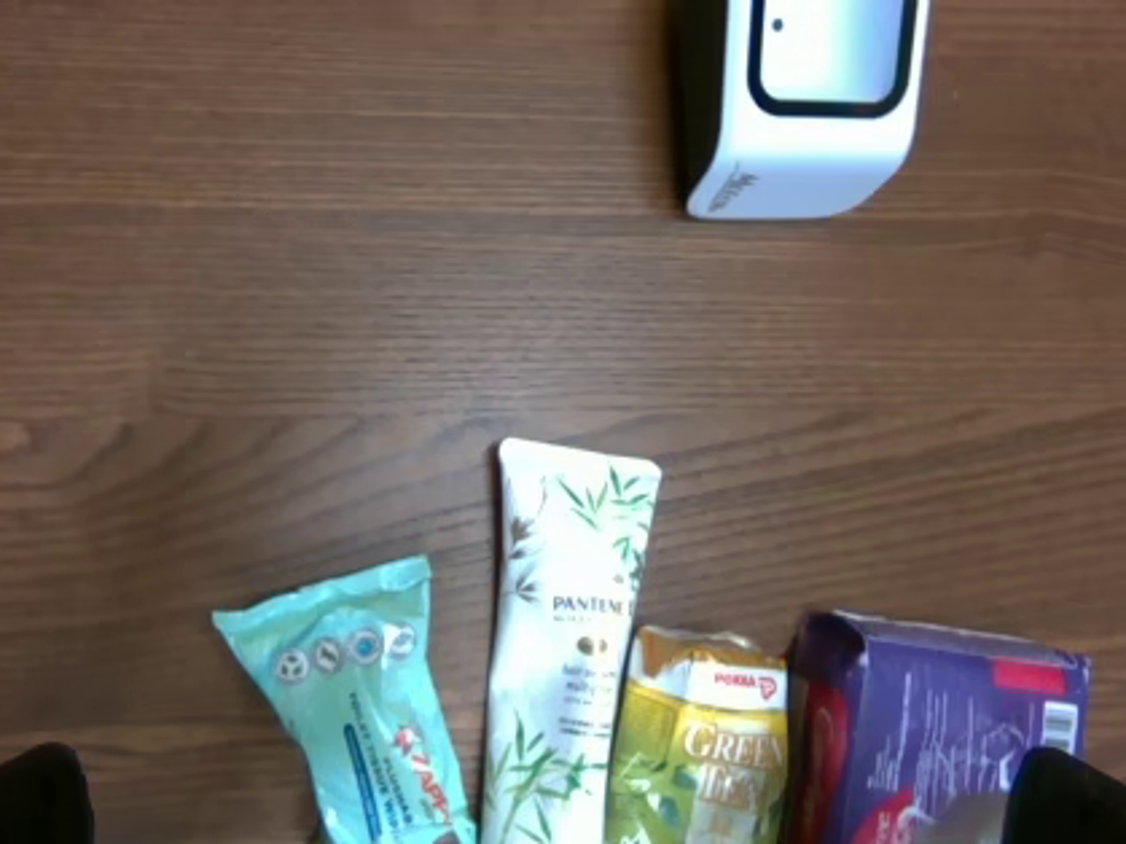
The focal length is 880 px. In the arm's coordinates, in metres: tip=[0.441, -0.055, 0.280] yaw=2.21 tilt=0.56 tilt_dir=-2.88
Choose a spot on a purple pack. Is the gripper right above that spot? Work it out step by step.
Purple pack: pixel (925, 702)
Going straight down, the gripper lands at: (381, 606)
Error right in the image ≈ 0.223 m
Error up in the image ≈ -0.039 m
Image right, in the arm's axes = (cos(yaw), sin(yaw)) = (cos(2.21), sin(2.21)) = (-0.597, 0.803)
Image up, in the arm's axes = (-sin(yaw), cos(yaw)) = (-0.803, -0.597)
Move = error right × image right + error up × image up = 0.223 × (-0.597, 0.803) + (-0.039) × (-0.803, -0.597) = (-0.102, 0.202) m
Target = tip + move = (0.441, -0.055) + (-0.102, 0.202) = (0.339, 0.147) m
Length of the move = √((-0.102)² + 0.202²) = 0.226 m
Lined up (within 0.02 m)? 0.226 ≥ 0.02, so no
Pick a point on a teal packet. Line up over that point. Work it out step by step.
Teal packet: pixel (329, 643)
Going straight down, the gripper lands at: (381, 606)
Error right in the image ≈ -0.022 m
Error up in the image ≈ -0.014 m
Image right, in the arm's axes = (cos(yaw), sin(yaw)) = (cos(2.21), sin(2.21)) = (-0.597, 0.803)
Image up, in the arm's axes = (-sin(yaw), cos(yaw)) = (-0.803, -0.597)
Move = error right × image right + error up × image up = -0.022 × (-0.597, 0.803) + (-0.014) × (-0.803, -0.597) = (0.024, -0.009) m
Target = tip + move = (0.441, -0.055) + (0.024, -0.009) = (0.465, -0.064) m
Length of the move = √(0.024² + (-0.009)²) = 0.026 m
Lined up before the move (within 0.02 m)? 0.026 ≥ 0.02, so no
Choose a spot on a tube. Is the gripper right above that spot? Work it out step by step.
Tube: pixel (573, 493)
Going straight down, the gripper lands at: (381, 606)
Error right in the image ≈ 0.079 m
Error up in the image ≈ 0.048 m
Image right, in the arm's axes = (cos(yaw), sin(yaw)) = (cos(2.21), sin(2.21)) = (-0.597, 0.803)
Image up, in the arm's axes = (-sin(yaw), cos(yaw)) = (-0.803, -0.597)
Move = error right × image right + error up × image up = 0.079 × (-0.597, 0.803) + 0.048 × (-0.803, -0.597) = (-0.086, 0.035) m
Target = tip + move = (0.441, -0.055) + (-0.086, 0.035) = (0.355, -0.020) m
Length of the move = √((-0.086)² + 0.035²) = 0.093 m
Lined up (within 0.02 m)? 0.093 ≥ 0.02, so no
